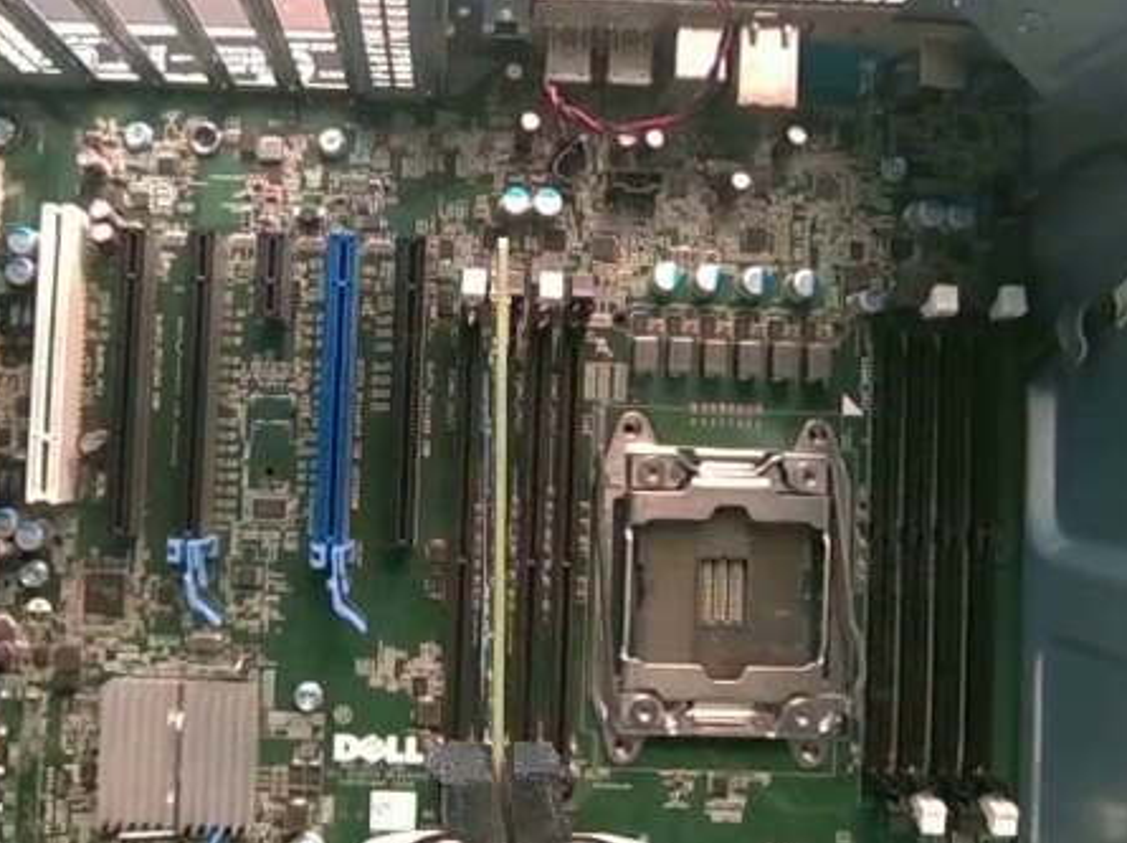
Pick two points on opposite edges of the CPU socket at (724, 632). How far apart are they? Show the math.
Physical span ~ 8.4 cm
Edge pixels: (722, 735), (730, 449)
Span in pixels = sqrt((730 - 722)**2 + (735 - 449)**2) = 286 px
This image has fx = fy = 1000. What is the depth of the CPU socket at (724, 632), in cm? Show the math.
Depth = focal length * physical span / span in pixels = 1000 * 8.4 / 286 = 29.4 cm
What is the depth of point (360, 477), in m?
0.298
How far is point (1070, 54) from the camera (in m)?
0.238
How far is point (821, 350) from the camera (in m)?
0.295
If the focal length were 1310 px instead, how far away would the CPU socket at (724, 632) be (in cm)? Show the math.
Depth = focal length * physical span / span in pixels = 1310 * 8.4 / 286 = 38.5 cm
